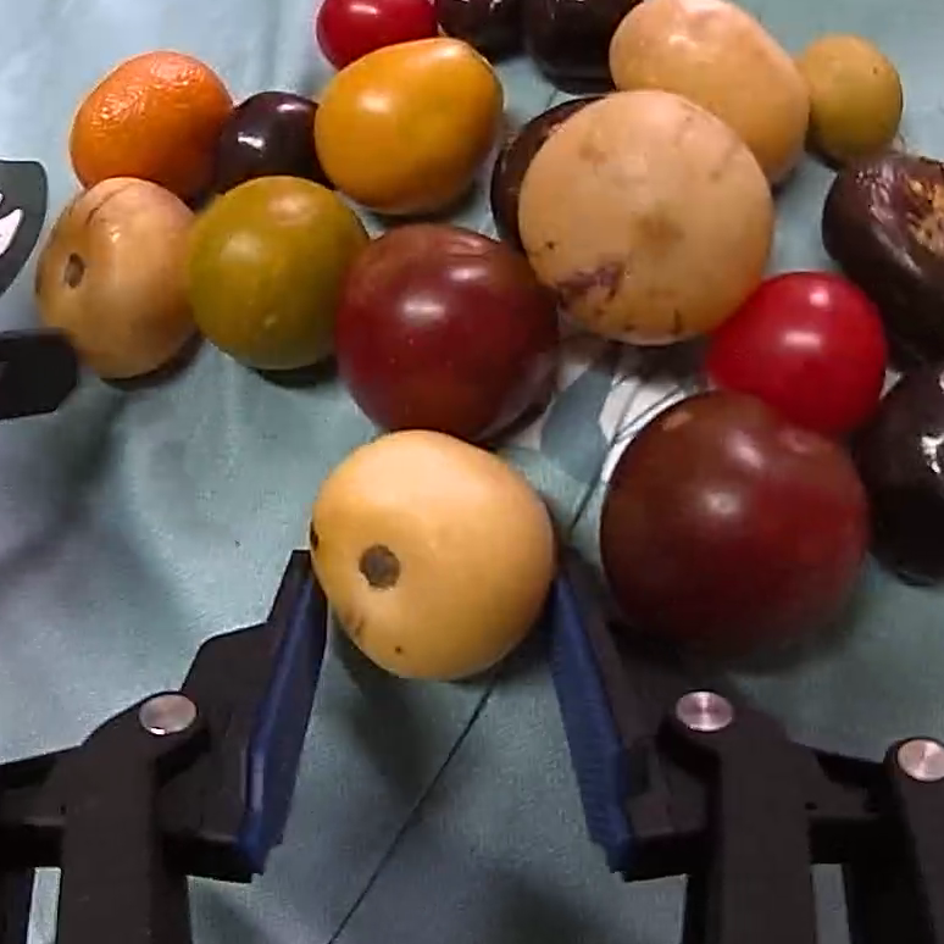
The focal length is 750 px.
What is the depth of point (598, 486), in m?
0.131
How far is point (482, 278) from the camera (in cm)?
11.8
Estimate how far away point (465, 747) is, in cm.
11.7
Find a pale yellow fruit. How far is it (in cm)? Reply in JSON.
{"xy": [432, 554], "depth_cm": 10.0}
